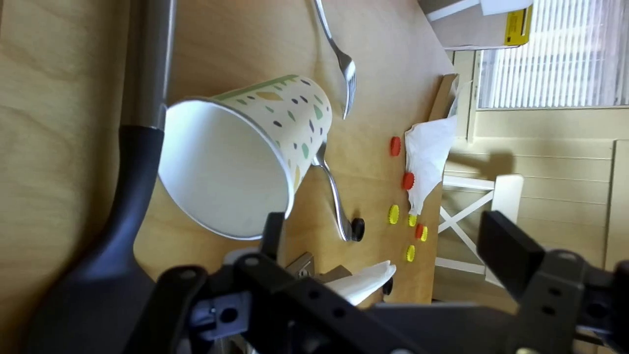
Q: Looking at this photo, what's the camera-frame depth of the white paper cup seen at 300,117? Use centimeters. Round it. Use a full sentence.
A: The camera is separated from the white paper cup seen at 300,117 by 21cm.
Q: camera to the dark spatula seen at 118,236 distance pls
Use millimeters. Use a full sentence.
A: In this image, the depth of the dark spatula seen at 118,236 is roughly 179mm.
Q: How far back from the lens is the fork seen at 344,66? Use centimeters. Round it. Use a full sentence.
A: From where the picture was taken, the fork seen at 344,66 is about 37cm away.
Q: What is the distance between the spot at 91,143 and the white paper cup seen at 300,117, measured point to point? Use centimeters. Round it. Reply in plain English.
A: Straight-line distance, the spot at 91,143 to the white paper cup seen at 300,117: 11cm.
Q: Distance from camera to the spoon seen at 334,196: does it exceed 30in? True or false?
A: false
